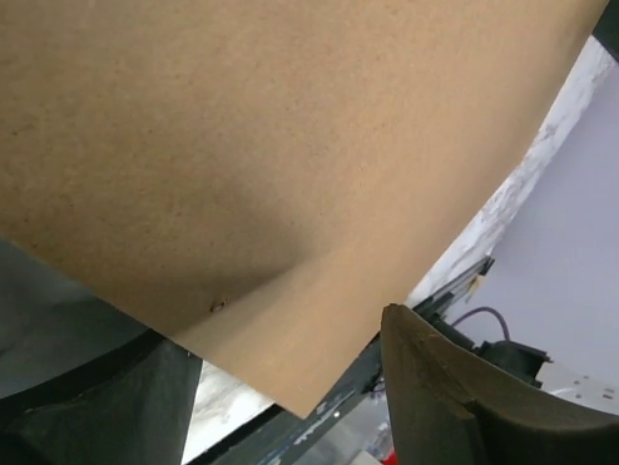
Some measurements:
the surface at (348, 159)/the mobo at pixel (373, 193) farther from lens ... Not in this picture
more distant: the surface at (273, 77) or the surface at (41, 203) ... The surface at (273, 77)
the surface at (614, 10) compared to the surface at (84, 325), nearer ... The surface at (84, 325)
the board at pixel (226, 110) camera distance ... 4 in
